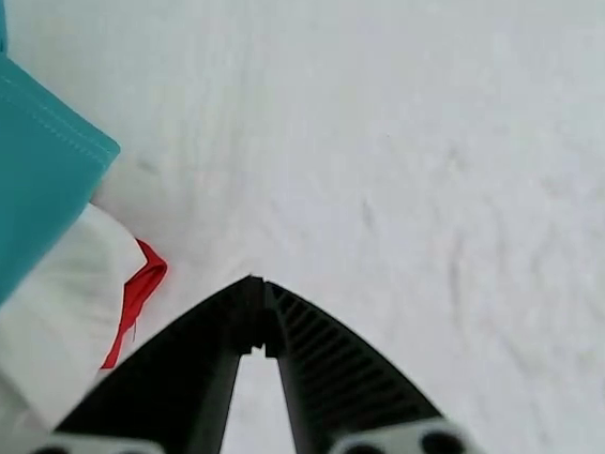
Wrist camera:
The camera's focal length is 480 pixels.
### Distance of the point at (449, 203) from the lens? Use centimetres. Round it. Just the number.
20

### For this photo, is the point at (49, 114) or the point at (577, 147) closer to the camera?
point at (49, 114)

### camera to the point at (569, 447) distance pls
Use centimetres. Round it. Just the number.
19

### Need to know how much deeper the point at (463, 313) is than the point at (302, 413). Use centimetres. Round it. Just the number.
11

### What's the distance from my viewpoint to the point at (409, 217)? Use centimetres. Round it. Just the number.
20

